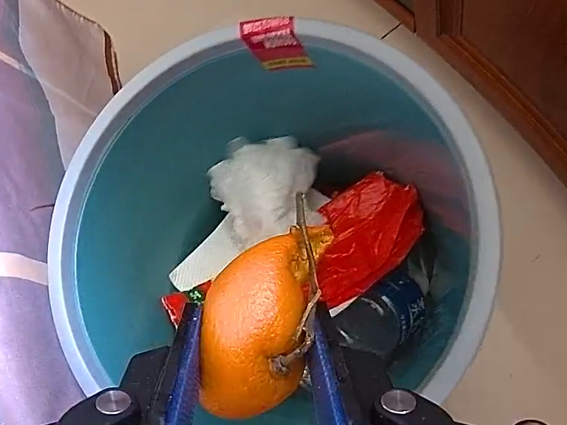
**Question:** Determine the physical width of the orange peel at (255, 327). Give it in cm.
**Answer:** Looks like 2.6 cm.

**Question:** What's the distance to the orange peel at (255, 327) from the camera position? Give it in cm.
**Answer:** Roughly 10.7 cm.

